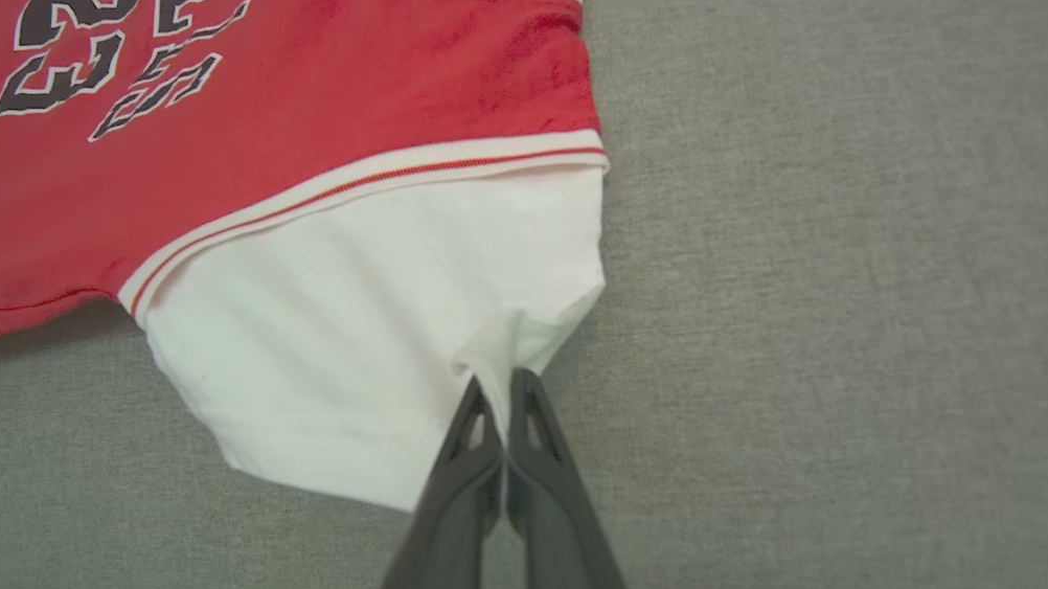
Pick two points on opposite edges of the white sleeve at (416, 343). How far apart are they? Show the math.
Real span ≈ 14.7 cm
Opposite edges: (195, 417), (603, 281)
Apparent span = sqrt((603 - 195)^2 + (417 - 281)^2) = 430 px
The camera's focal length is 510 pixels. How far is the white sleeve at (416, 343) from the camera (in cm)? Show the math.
Distance from the camera = focal length * real span / apparent span = 510 * 14.7 / 430 = 17.4 cm
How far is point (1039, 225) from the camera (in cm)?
15.1
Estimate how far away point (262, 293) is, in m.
0.177
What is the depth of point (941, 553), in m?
0.142
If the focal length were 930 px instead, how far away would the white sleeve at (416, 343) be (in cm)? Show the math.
Distance from the camera = focal length * real span / apparent span = 930 * 14.7 / 430 = 31.8 cm
